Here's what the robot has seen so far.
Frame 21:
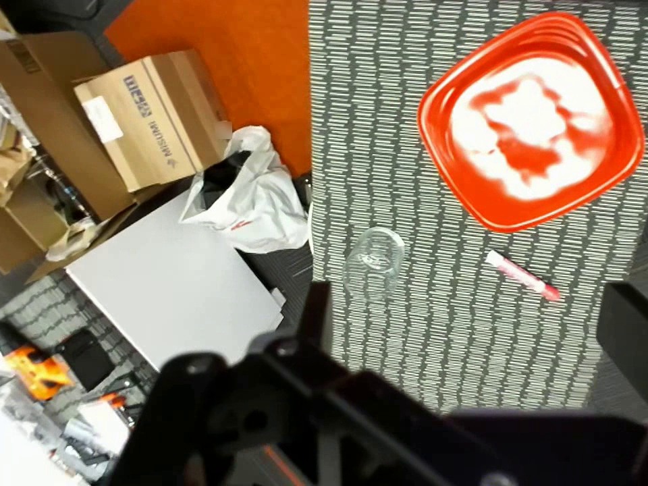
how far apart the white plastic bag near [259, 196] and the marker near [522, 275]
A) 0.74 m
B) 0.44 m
A)

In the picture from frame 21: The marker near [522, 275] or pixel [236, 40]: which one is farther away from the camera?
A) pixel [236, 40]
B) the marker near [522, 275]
A)

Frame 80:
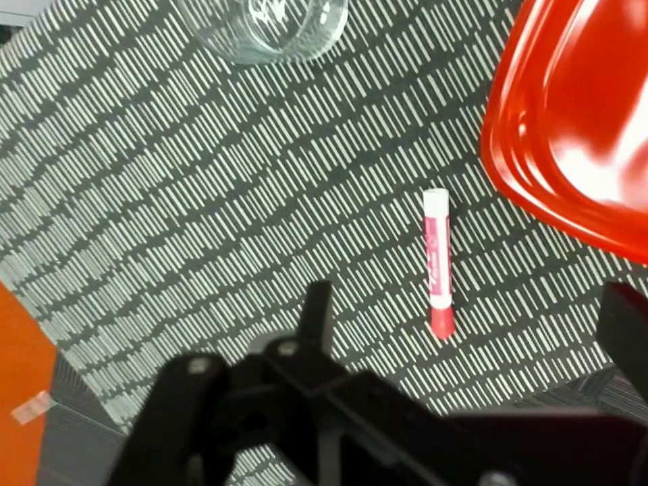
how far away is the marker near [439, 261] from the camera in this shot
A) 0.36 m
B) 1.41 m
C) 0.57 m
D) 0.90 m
A)

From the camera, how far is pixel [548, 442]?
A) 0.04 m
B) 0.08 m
B)

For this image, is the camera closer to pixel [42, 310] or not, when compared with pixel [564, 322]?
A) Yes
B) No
B)

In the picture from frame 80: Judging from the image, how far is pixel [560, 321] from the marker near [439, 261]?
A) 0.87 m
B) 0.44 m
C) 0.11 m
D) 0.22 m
C)

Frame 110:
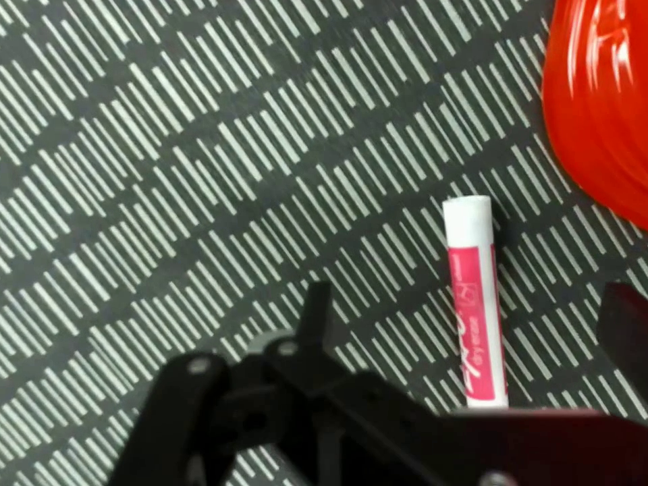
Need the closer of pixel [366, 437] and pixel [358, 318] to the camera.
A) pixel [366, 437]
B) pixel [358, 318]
A)

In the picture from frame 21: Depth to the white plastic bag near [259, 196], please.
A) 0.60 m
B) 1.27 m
B)

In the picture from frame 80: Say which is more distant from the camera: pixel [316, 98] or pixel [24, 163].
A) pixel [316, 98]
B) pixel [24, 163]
B)

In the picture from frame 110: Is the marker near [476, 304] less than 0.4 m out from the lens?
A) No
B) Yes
B)

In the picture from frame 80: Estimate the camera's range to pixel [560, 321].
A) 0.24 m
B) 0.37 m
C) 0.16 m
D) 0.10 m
B)

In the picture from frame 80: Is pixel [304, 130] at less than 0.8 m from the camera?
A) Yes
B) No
A)

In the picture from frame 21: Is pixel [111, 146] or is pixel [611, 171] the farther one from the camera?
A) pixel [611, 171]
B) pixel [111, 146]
B)

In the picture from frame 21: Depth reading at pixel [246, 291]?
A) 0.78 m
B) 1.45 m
B)

